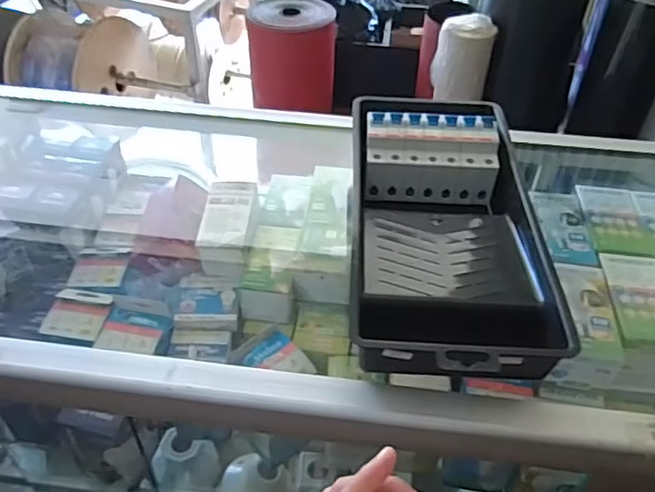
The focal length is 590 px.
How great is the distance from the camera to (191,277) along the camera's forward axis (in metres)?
0.677

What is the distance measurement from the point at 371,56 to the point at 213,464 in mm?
1291

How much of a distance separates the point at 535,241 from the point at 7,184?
0.588 meters

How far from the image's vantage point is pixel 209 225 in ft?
2.150

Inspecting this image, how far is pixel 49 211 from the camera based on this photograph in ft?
2.192

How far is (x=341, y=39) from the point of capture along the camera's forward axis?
171.2cm

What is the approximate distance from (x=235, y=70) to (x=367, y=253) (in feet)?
7.202

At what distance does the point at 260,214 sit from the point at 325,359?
0.202m

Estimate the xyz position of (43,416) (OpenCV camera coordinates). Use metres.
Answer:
(-0.287, 0.172, 0.595)

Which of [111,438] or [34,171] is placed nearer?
[111,438]

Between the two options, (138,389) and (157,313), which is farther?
(157,313)

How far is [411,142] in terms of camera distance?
1.832 ft

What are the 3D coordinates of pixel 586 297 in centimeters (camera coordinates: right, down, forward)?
(25.7, 5.1, 58.4)

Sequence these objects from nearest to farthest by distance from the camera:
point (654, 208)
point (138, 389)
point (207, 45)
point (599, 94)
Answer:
1. point (138, 389)
2. point (654, 208)
3. point (599, 94)
4. point (207, 45)

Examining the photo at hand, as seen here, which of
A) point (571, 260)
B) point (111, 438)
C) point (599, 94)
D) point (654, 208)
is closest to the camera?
point (111, 438)

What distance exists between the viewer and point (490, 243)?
48.8 cm

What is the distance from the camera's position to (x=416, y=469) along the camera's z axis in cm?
61.8

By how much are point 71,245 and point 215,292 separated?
18.5 cm

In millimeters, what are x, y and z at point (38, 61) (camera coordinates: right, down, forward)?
(-812, -517, 1653)

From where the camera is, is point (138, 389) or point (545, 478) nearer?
point (138, 389)

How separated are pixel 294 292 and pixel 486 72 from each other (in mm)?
973

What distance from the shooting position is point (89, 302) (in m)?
0.631

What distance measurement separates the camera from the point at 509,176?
53.6 centimetres
